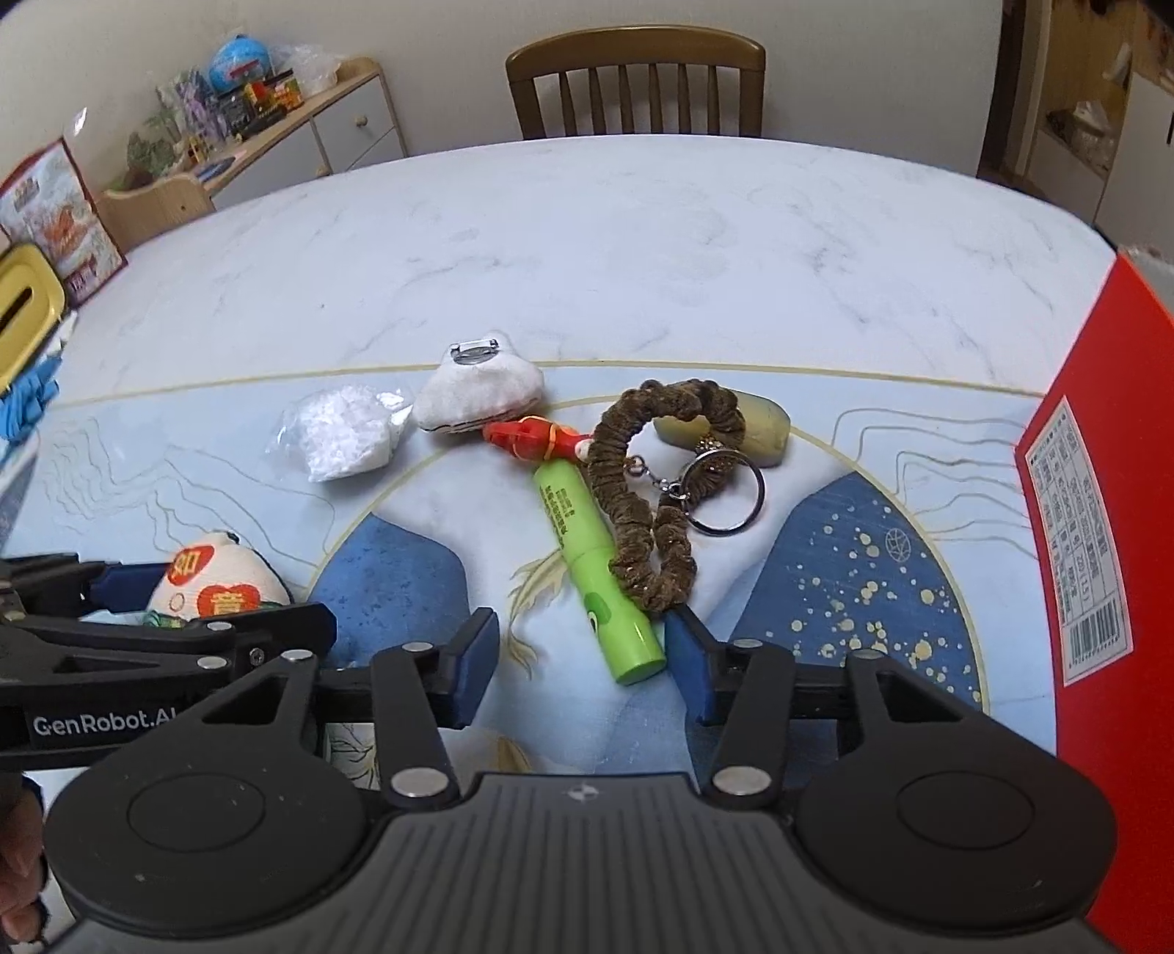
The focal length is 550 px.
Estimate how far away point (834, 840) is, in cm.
4.4
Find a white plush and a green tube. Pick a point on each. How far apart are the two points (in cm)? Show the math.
White plush: at (458, 398), depth ~ 20.9 cm
Green tube: at (633, 654), depth ~ 15.0 cm
Difference in the image plane ~ 10.3 cm
Depth difference = 20.9 - 15.0 = 5.9 cm
Distance = sqrt(difference in the image plane**2 + depth difference**2) = sqrt(10.3**2 + 5.9**2) = 11.9 cm
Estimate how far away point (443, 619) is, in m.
0.183
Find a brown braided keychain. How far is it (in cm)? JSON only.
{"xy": [654, 591], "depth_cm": 15.7}
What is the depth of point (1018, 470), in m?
0.181
